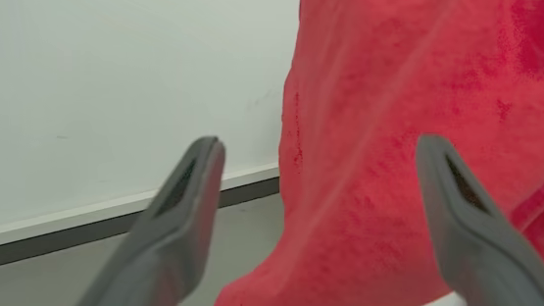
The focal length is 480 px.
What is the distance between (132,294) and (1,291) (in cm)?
74.2

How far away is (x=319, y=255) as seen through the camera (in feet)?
0.478

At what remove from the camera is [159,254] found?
0.080 m

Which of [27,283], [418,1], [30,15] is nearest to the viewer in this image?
[418,1]

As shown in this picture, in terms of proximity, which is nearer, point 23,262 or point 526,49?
point 526,49

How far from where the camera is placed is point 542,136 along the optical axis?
0.446ft

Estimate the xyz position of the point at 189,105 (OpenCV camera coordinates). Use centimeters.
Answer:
(-12.4, -7.3, 73.5)

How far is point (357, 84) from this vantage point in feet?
0.558

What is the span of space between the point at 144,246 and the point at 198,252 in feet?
0.037

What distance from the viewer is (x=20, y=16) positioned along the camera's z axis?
55.9cm

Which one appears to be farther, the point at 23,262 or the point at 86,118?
the point at 23,262

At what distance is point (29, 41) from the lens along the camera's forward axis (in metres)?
0.579

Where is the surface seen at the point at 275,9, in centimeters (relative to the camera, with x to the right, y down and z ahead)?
(0.7, -21.7, 70.9)

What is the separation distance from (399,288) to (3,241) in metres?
0.699

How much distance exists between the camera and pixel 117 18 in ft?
2.002

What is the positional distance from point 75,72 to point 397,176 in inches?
22.70

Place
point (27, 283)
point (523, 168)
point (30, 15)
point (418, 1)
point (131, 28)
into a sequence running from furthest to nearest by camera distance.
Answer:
point (27, 283) > point (131, 28) > point (30, 15) > point (418, 1) > point (523, 168)

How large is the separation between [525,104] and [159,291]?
0.382 feet

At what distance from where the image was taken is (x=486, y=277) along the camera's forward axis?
0.236 ft

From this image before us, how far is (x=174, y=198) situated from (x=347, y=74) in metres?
0.099

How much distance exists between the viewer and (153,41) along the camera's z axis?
65.1cm

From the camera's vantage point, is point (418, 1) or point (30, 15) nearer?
point (418, 1)

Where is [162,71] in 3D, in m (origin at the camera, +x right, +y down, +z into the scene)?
(-0.154, -0.116, 0.682)
